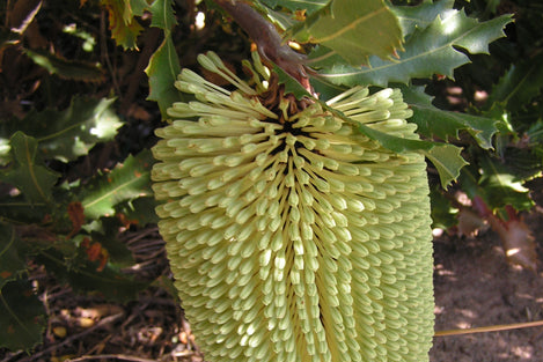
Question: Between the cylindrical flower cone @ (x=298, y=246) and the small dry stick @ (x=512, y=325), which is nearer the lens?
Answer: cylindrical flower cone

